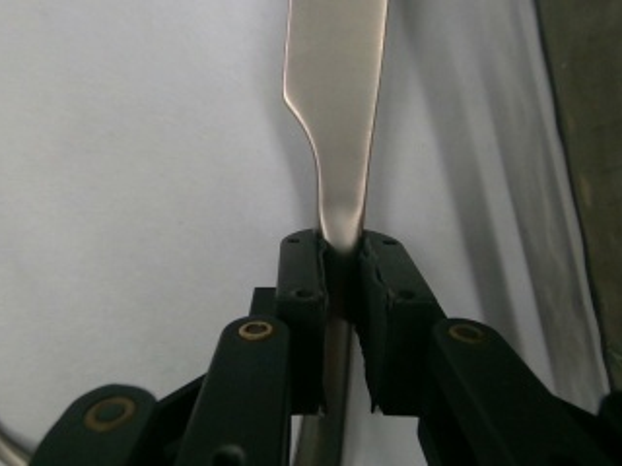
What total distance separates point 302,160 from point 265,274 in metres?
0.032

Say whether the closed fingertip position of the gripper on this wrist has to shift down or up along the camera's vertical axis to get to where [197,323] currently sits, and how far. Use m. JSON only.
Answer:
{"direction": "down", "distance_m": 0.018}

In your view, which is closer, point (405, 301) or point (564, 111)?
point (405, 301)

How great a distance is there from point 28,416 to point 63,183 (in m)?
0.069

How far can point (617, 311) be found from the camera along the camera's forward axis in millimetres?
118

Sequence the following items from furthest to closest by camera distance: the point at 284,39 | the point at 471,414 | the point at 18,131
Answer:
the point at 18,131 > the point at 284,39 > the point at 471,414

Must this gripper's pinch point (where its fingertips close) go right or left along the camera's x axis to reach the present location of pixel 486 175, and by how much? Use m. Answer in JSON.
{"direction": "right", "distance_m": 0.041}

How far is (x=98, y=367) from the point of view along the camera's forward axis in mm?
117

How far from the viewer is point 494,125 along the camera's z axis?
0.110 m

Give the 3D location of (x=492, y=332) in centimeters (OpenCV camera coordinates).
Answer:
(2.9, 1.6, 7.0)

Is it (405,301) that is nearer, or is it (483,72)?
(405,301)

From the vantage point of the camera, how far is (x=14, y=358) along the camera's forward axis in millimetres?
115

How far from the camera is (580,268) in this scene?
0.385ft

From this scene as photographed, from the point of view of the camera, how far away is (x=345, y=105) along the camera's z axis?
0.276 ft

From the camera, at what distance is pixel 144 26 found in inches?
4.03

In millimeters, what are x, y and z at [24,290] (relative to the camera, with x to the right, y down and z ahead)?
(-79, 16, 112)

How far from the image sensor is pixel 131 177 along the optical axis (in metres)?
0.108

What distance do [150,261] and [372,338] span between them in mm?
64

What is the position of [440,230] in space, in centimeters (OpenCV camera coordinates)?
(3.4, -0.1, 11.4)

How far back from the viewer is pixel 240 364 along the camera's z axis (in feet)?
0.199

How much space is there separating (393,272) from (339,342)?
0.081ft

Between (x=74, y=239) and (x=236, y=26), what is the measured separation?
0.070 meters

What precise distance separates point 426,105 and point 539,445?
8.2 centimetres

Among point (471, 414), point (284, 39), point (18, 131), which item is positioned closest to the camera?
point (471, 414)

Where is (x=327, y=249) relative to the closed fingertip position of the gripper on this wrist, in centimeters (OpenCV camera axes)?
(-0.1, -0.3, -2.2)

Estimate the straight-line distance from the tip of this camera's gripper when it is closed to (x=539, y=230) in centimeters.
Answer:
5.7

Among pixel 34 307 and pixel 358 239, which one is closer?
pixel 358 239
